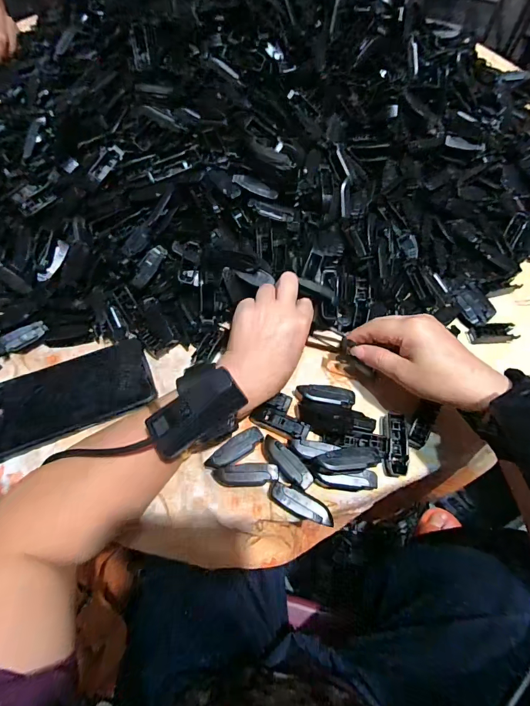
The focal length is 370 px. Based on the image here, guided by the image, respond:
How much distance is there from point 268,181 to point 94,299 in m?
0.22

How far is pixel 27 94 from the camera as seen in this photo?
1.306 feet

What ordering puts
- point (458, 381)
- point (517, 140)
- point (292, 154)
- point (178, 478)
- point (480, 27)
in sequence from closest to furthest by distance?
point (458, 381) < point (178, 478) < point (292, 154) < point (517, 140) < point (480, 27)

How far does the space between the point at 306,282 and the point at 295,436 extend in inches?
6.04

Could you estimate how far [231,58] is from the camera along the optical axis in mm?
405

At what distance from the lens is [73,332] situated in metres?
0.39

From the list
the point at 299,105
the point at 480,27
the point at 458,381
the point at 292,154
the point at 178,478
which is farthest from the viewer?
the point at 480,27

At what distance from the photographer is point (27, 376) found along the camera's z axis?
0.37 meters

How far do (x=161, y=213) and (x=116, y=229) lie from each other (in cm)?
5.1

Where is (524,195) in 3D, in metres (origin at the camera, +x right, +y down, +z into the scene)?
(0.337, -0.205, 0.478)

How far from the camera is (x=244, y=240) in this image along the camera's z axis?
383 mm

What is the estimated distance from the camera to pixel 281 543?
344 mm

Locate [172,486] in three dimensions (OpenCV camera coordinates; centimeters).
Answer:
(-8.0, 11.6, 31.9)

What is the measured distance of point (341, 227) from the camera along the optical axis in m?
0.39

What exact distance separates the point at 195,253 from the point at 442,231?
0.948ft

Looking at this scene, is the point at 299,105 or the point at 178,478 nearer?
the point at 178,478

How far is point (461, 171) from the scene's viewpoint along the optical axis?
17.57 inches

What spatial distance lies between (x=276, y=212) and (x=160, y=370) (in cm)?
20.2

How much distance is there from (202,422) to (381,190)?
1.114 feet

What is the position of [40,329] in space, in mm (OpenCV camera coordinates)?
(-231, -24, 378)

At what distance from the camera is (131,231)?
37.5 cm

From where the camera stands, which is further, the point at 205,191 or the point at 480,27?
the point at 480,27

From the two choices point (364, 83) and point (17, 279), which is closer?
point (17, 279)
